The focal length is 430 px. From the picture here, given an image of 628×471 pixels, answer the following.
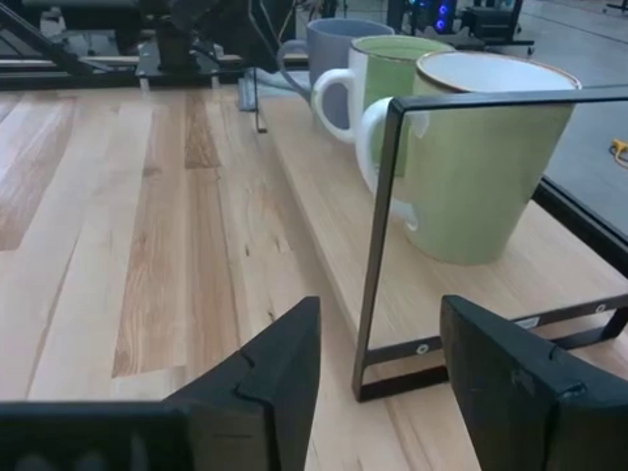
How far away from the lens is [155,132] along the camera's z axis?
1.793 feet

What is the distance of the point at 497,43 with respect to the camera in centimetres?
437.9

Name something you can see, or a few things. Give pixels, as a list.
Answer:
- cream mug (483,156)

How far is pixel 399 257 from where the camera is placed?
0.29m

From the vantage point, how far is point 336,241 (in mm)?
301

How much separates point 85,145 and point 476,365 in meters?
0.54

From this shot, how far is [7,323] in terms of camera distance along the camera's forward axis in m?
0.30

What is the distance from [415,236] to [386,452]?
13.7 cm

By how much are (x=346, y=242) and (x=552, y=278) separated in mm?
143

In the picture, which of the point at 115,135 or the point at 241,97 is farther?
the point at 241,97

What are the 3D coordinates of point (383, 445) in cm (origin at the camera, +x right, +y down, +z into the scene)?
(3.9, 11.6, 23.1)

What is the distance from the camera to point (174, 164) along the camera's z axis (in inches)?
18.98

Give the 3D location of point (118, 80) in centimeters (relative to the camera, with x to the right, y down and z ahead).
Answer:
(-30.3, -24.1, 67.6)

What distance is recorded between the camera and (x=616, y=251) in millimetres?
352

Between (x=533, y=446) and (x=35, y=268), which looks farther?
(x=35, y=268)

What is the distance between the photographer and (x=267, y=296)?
0.32 metres

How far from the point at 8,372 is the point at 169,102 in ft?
1.51

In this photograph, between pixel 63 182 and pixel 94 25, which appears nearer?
pixel 63 182
